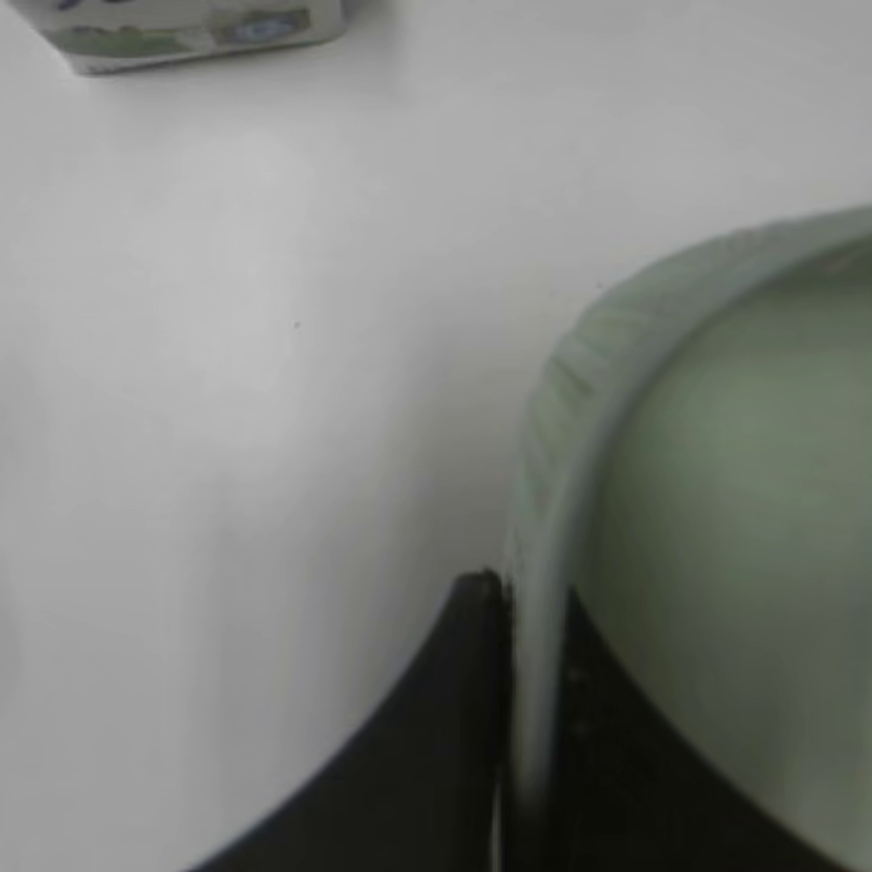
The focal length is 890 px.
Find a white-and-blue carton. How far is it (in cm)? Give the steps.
Location: (186, 28)
Endpoints: (42, 38), (335, 38)
Size in the image = 335 - 42 = 293 px
Actual size ≈ 6.2 cm
Distance from the camera = focal length × actual size / size in the image = 890 × 6.2 / 293 = 18.8 cm
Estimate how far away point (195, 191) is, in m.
0.21
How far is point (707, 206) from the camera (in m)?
0.23
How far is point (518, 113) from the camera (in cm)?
21.8
